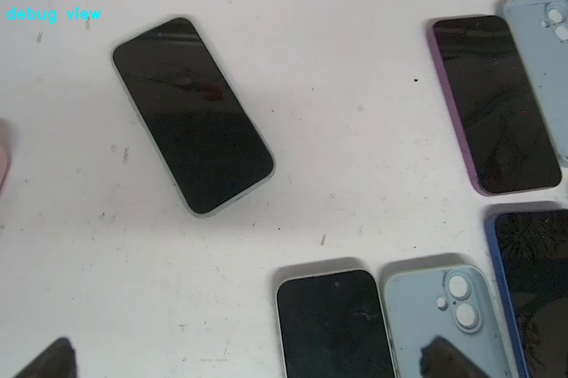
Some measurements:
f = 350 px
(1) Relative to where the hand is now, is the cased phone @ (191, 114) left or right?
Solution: left
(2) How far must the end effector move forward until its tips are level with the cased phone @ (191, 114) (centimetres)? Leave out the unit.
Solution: 19.1
